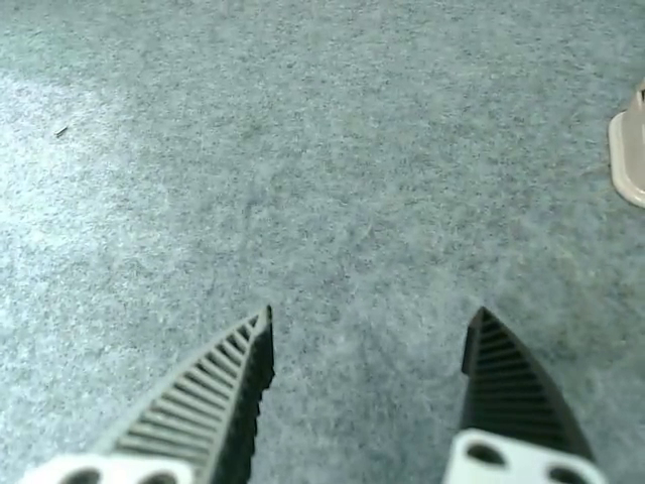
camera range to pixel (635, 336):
0.17 m
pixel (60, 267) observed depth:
0.21 m
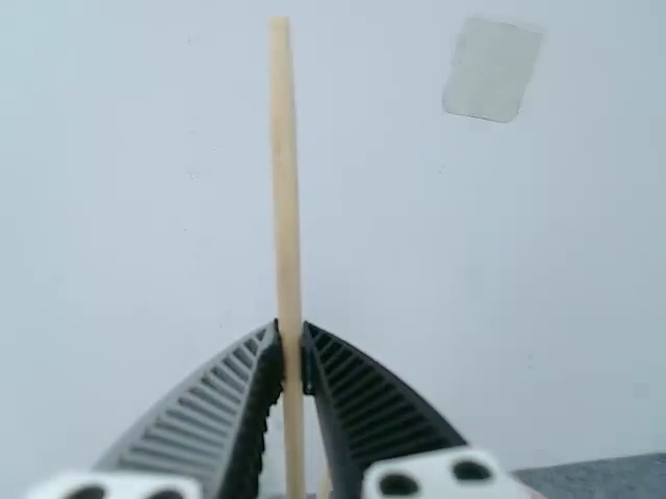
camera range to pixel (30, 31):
0.23 m
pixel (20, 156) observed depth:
0.26 m
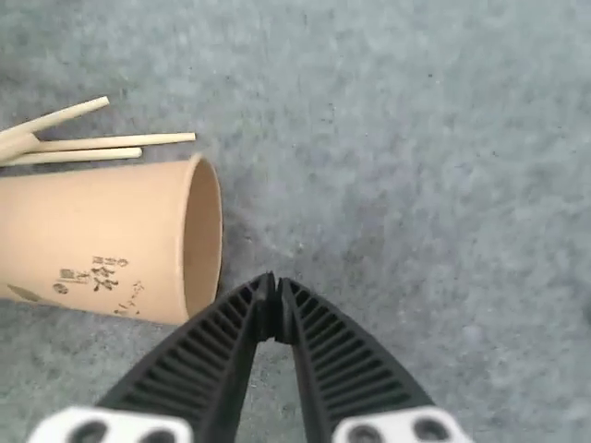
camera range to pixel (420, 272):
0.23 m
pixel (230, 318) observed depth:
0.11 m
